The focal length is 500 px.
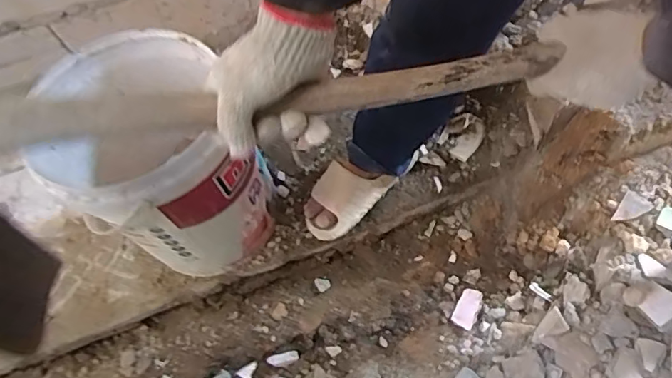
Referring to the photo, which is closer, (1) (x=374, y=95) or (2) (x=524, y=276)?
(1) (x=374, y=95)

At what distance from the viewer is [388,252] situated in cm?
107.8

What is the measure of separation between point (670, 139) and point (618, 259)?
0.267m

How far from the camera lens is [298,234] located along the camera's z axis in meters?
1.023

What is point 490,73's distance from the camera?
1.600 feet

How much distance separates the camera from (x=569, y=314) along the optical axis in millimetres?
881

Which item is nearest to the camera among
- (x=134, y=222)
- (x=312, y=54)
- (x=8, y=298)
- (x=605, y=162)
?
(x=312, y=54)

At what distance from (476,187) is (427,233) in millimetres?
144

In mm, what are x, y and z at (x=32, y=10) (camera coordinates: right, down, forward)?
(-580, -347, 1080)

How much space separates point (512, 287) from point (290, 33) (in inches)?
30.56

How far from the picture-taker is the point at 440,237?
1065mm

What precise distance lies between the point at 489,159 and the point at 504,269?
0.767 ft

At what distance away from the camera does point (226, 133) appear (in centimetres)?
46.2

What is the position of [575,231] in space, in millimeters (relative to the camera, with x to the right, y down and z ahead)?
(490, 87, 970)

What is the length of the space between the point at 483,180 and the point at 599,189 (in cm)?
23.2

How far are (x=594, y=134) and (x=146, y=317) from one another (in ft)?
3.104

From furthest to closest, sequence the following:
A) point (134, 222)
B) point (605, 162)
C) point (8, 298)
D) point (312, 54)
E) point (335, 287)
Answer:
point (335, 287), point (605, 162), point (134, 222), point (8, 298), point (312, 54)

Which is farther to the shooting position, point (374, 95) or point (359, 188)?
point (359, 188)

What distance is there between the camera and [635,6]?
949 mm

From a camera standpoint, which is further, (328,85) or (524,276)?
(524,276)

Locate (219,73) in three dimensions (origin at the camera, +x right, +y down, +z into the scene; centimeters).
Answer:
(-9.9, -10.1, 46.2)

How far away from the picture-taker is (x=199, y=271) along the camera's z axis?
97.6 centimetres

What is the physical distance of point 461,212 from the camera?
1056 mm
